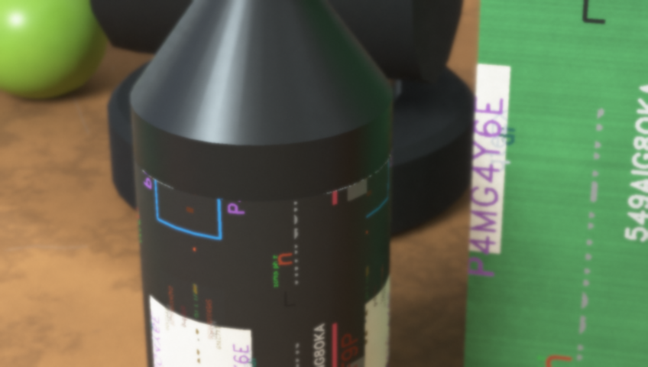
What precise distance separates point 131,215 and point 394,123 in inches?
4.12

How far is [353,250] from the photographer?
0.376 metres

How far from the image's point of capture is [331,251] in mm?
371

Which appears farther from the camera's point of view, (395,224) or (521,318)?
(395,224)

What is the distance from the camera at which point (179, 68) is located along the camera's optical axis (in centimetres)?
36.4

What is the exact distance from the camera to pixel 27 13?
62.3 cm

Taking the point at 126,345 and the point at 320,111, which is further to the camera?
the point at 126,345

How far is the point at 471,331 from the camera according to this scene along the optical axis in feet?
1.405

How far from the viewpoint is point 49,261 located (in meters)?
0.521

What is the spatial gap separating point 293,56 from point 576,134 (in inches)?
3.37

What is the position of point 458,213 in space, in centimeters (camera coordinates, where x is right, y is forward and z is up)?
(5.1, 55.4, -1.1)

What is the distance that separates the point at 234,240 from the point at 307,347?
0.037 m

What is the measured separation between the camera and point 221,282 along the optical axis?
0.371m

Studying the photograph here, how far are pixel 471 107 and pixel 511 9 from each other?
7.07 inches

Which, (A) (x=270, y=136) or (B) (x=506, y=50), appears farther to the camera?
(B) (x=506, y=50)

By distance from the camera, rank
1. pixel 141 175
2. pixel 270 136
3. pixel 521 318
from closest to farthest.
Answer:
pixel 270 136 → pixel 141 175 → pixel 521 318

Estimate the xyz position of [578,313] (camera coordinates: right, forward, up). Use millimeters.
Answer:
(72, 417, -37)

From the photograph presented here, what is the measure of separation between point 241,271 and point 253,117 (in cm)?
4.0

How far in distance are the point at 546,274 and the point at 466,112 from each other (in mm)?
151

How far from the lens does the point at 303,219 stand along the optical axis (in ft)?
1.193

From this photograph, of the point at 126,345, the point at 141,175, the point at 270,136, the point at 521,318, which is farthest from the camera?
the point at 126,345

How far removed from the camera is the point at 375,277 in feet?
1.273

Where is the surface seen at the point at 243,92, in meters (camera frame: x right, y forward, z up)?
(-0.019, 0.355, 0.022)
